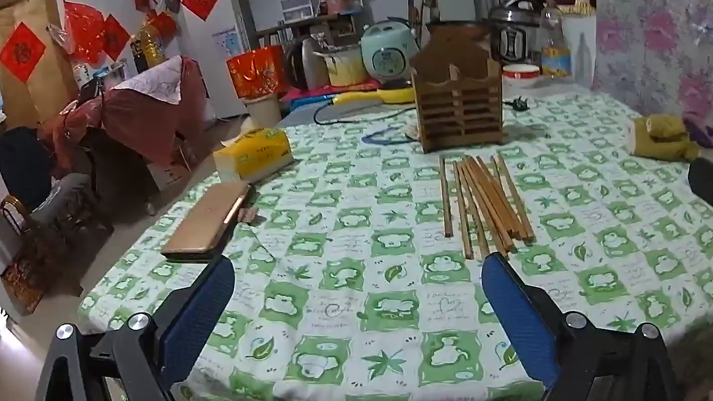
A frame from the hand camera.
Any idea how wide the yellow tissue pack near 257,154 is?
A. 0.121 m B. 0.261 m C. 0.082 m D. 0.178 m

C. 0.082 m

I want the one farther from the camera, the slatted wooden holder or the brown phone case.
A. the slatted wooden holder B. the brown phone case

A. the slatted wooden holder

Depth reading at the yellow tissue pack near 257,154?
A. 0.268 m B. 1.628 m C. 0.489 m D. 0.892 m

C. 0.489 m

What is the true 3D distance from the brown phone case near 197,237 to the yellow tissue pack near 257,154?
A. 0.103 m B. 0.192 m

B. 0.192 m

